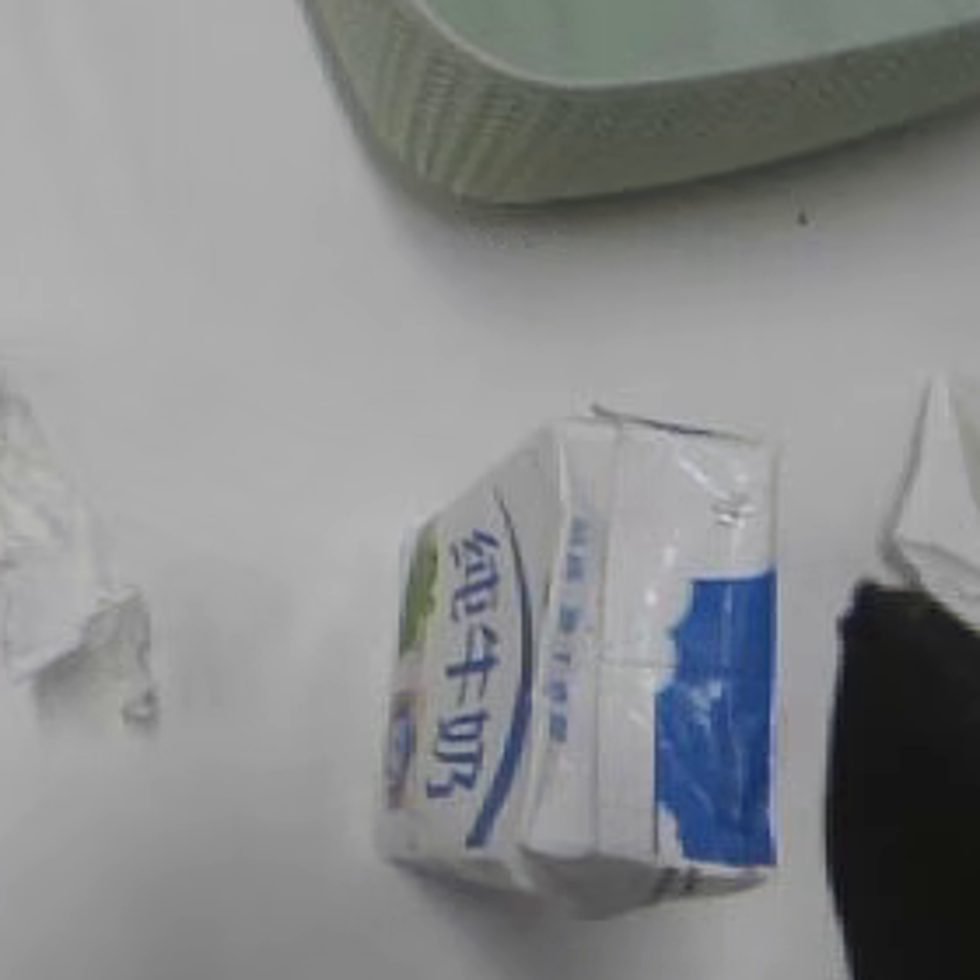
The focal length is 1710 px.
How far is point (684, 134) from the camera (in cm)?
33.7
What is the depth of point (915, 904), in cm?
10.4
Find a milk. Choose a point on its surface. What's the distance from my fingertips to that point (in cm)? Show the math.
Where the fingertips would meet: pixel (384, 720), depth ≈ 12.0 cm
Milk: pixel (589, 621), depth ≈ 25.8 cm
Forward = object depth − fingertip depth = 25.8 − 12.0 = 13.8 cm
Right of the fingertips ≈ 3.3 cm
Down from the fingertips ≈ 2.2 cm
Straight-line distance = √(forward² + right² + down²) = √(13.8² + 3.3² + 2.2²) = 14.4 cm
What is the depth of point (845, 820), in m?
0.116
